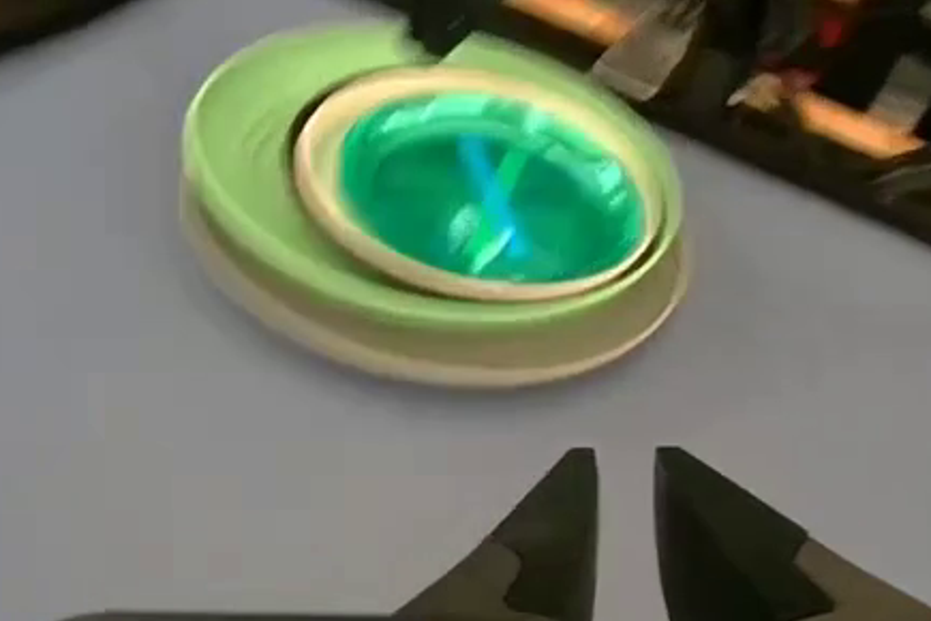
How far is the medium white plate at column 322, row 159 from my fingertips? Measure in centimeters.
Something like 29.2 cm.

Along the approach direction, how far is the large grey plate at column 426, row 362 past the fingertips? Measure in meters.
The large grey plate at column 426, row 362: 0.183 m.

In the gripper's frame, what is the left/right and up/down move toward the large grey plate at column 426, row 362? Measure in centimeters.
It's 6.6 cm to the left and 5.0 cm down.

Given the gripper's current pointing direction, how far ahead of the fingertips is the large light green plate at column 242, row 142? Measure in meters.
About 0.264 m along the axis.

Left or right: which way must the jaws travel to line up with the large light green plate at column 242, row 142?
Left, as far as I can tell.

